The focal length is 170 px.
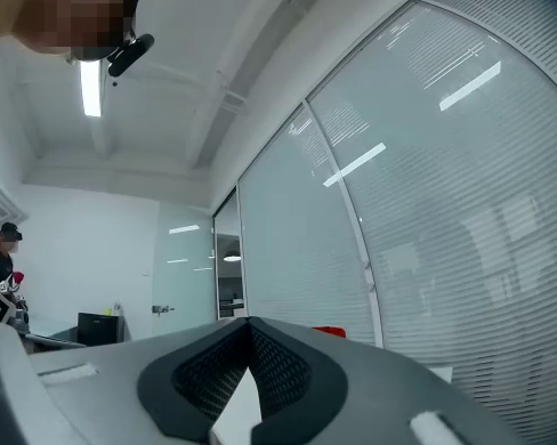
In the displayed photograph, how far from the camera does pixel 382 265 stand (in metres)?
0.66

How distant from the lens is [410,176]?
0.62 meters

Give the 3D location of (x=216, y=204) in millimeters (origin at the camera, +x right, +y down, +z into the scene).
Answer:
(-871, -258, 2319)

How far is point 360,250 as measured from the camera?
0.74m

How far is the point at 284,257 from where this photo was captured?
1137mm

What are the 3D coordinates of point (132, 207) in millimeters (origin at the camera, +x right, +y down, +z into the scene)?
(-1917, -237, 1812)

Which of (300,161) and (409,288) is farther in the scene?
(300,161)

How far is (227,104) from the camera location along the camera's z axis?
6.108 feet

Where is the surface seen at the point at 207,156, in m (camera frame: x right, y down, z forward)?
(-1.213, -1.163, 2.745)

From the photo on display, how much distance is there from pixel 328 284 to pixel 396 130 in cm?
80.5

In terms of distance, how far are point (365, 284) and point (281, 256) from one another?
1.937 ft

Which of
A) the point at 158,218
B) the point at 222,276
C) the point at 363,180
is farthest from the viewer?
the point at 222,276

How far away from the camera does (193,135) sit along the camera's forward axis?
7.193ft

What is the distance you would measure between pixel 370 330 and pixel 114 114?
3.30 m

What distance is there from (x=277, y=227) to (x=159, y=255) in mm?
1478

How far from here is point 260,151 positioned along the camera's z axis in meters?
1.55

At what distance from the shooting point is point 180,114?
193.7 cm

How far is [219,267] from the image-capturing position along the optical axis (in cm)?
225.7

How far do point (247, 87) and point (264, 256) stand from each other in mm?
2124

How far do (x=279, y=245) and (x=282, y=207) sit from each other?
0.911 ft

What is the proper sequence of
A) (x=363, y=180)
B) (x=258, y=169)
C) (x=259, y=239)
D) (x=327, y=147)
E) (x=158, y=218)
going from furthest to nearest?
(x=158, y=218) > (x=258, y=169) > (x=259, y=239) > (x=327, y=147) > (x=363, y=180)

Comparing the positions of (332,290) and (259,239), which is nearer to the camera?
(332,290)

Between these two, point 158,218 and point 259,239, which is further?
point 158,218
